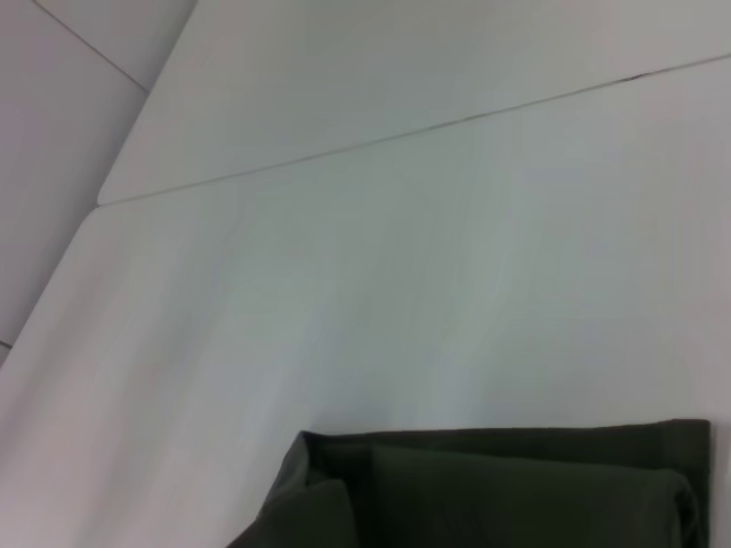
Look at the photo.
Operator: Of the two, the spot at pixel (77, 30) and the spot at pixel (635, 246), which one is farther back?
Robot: The spot at pixel (77, 30)
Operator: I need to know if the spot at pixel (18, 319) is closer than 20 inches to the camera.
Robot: No
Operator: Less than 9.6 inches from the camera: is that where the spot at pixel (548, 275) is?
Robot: No
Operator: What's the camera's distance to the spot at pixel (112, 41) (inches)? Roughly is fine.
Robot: 37 inches
